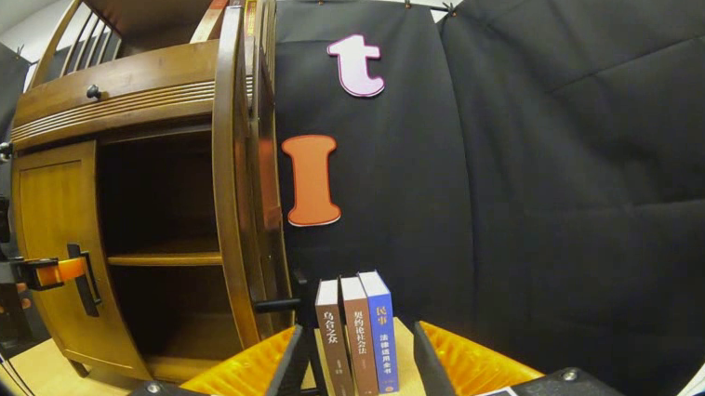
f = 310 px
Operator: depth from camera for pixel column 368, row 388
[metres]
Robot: 0.465 metres
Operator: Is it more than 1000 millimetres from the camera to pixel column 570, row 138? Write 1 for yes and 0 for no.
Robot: 0
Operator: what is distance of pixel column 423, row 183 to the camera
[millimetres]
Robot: 975 millimetres
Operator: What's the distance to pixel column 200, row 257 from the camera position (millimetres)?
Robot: 381 millimetres
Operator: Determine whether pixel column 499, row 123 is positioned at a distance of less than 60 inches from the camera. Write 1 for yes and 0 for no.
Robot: 1
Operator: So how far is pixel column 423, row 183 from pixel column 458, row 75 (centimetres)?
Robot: 51.2 centimetres
